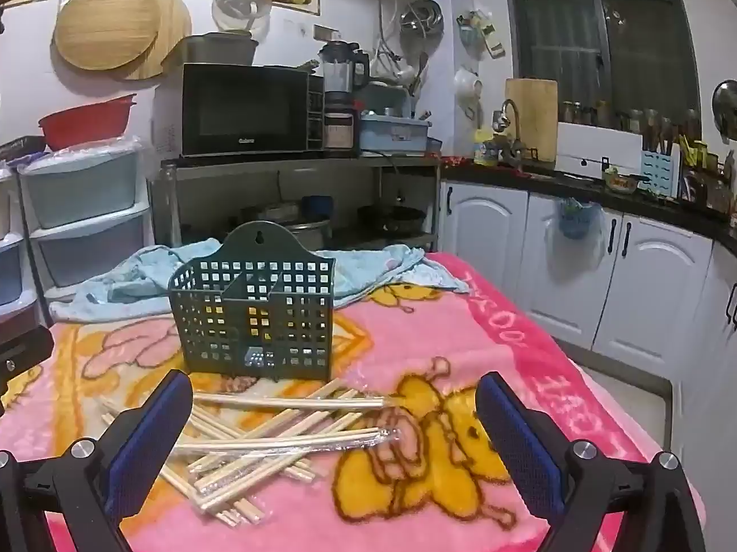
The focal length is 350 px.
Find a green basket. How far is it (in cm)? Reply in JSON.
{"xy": [251, 307], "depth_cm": 34.2}
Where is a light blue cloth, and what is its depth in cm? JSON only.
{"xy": [134, 289], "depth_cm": 53.9}
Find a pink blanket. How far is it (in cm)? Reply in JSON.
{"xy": [405, 545], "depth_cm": 18.5}
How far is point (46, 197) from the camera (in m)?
0.605
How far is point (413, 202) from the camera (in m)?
1.648
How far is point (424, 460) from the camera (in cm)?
26.2
